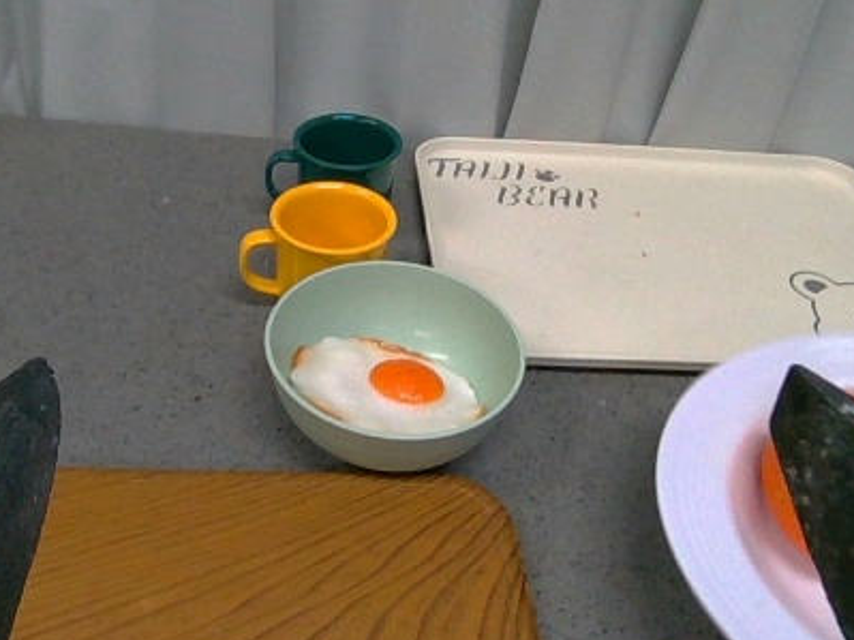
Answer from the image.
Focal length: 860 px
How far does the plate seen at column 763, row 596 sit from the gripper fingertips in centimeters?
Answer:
31.5 centimetres
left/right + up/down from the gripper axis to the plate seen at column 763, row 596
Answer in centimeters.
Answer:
16.3 centimetres to the right, 22.8 centimetres down
